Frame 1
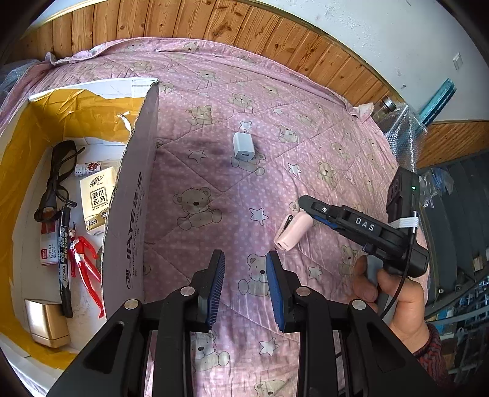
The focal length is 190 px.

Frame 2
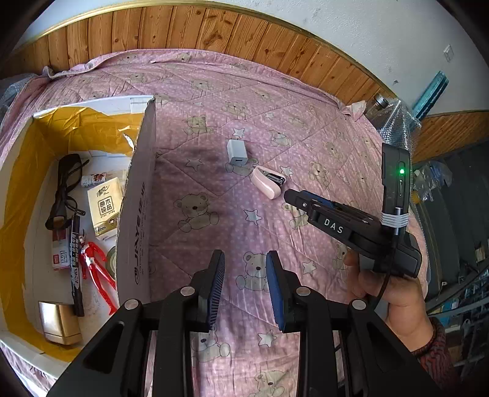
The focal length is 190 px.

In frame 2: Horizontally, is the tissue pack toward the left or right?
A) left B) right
A
